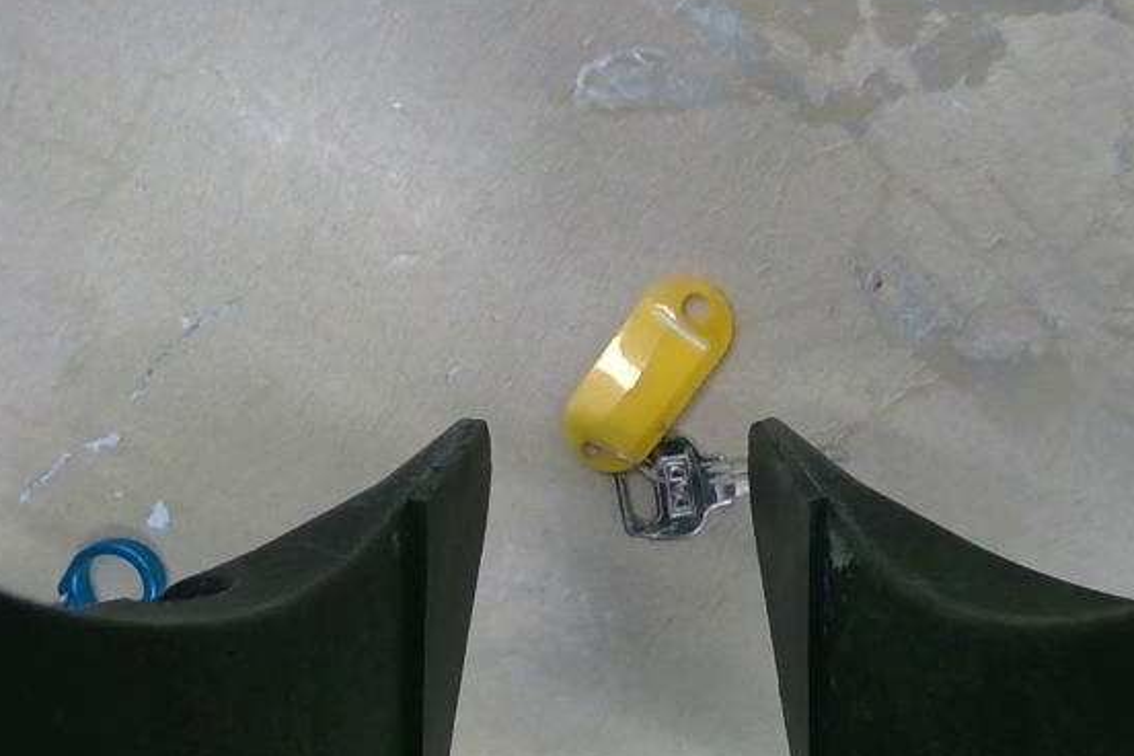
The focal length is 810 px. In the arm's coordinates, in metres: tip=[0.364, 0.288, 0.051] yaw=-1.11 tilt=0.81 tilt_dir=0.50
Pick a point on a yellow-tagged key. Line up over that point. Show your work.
Yellow-tagged key: pixel (676, 333)
Where the gripper would land: (624, 407)
Error right in the picture ≈ 0.012 m
Error up in the picture ≈ 0.017 m
Picture right, in the arm's axes = (cos(yaw), sin(yaw)) = (cos(-1.11), sin(-1.11)) = (0.445, -0.896)
Picture up, in the arm's axes = (-sin(yaw), cos(yaw)) = (0.896, 0.445)
Move = error right · picture right + error up · picture up = 0.012 · (0.445, -0.896) + 0.017 · (0.896, 0.445) = (0.021, -0.003) m
New position = tip + move = (0.364, 0.288) + (0.021, -0.003) = (0.385, 0.285) m
Distance to move = √(0.021² + (-0.003)²) = 0.021 m
Lined up before the move (within 0.02 m)? 0.021 ≥ 0.02, so no
